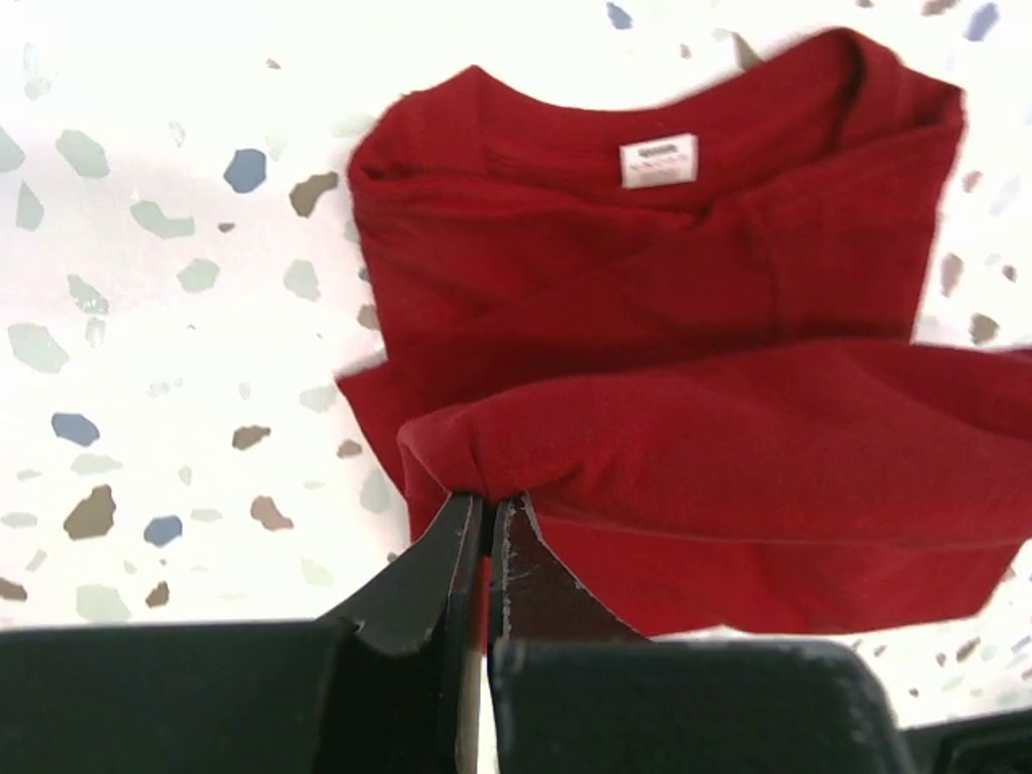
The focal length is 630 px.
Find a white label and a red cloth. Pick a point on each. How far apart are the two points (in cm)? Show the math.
White label: at (657, 162), depth ~ 23.0 cm
Red cloth: at (528, 266), depth ~ 24.1 cm
Difference across the image ~ 6.0 cm
Depth difference = 24.1 - 23.0 = 1.1 cm
Total distance = sqrt(difference across the image**2 + depth difference**2) = sqrt(6.0**2 + 1.1**2) = 6.1 cm
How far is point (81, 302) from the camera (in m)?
0.214
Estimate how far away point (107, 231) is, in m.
0.208
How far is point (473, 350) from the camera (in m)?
0.245
